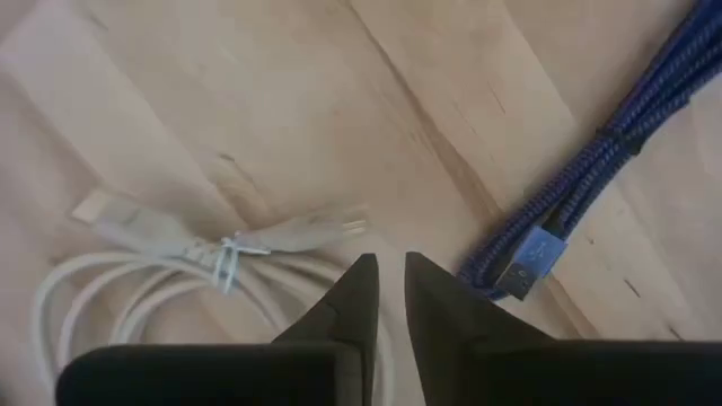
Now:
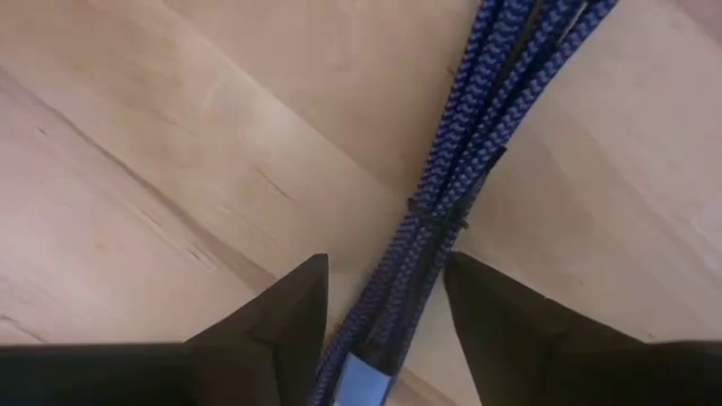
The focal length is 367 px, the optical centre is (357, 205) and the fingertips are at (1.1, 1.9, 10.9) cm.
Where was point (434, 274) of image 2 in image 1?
[607, 182]
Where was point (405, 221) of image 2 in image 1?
[597, 142]
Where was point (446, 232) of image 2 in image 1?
[625, 154]
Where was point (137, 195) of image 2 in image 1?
[386, 81]
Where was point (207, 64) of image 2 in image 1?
out of view
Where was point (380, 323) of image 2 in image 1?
[566, 206]
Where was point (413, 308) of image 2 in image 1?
[586, 203]
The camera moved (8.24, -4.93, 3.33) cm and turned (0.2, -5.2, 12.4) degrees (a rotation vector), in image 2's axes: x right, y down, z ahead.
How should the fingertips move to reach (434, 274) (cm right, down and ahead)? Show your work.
Match in image 1: (607, 182)
Lens distortion: small
Corrected for the turn = (607, 182) rotated by (-0.2, 5.2, -12.4) degrees = (647, 121)
Parallax in x = 647 − 434 = 213 px
Pixels from centre = 647 − 357 = 290 px
Depth = (focal length × move right − pixels from centre × move ahead) / parallax = (367 × 8.24 − 290 × 3.33) / 213 = (3024.08 − 965.7) / 213 = 2058.38 / 213 = 9.7 cm
Right of the camera = (x − centre x) × depth / focal length = (434 − 357) × 9.7 / 367 = 2.0 cm
Down from the camera = (y − centre y) × depth / focal length = (274 − 205) × 9.7 / 367 = 1.8 cm
Offset = (right, down, depth) − fingertips = (2.0, 1.8, 9.7) − (1.1, 1.9, 10.9) = (0.9, -0.1, -1.2) cm
Between the fingers? yes
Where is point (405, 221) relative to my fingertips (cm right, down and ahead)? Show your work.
Match in image 1: (597, 142)
Lens distortion: small
Corrected for the turn = (597, 142) rotated by (-0.2, 5.2, -12.4) degrees = (626, 82)
Parallax in x = 626 − 405 = 221 px
Pixels from centre = 626 − 357 = 269 px
Depth = (focal length × move right − pixels from centre × move ahead) / parallax = (367 × 8.24 − 269 × 3.33) / 221 = (3024.08 − 895.77) / 221 = 2128.31 / 221 = 9.6 cm
Right of the camera = (x − centre x) × depth / focal length = (405 − 357) × 9.6 / 367 = 1.3 cm
Down from the camera = (y − centre y) × depth / focal length = (221 − 205) × 9.6 / 367 = 0.4 cm
Offset = (right, down, depth) − fingertips = (1.3, 0.4, 9.6) − (1.1, 1.9, 10.9) = (0.2, -1.5, -1.3) cm
Between the fingers? no
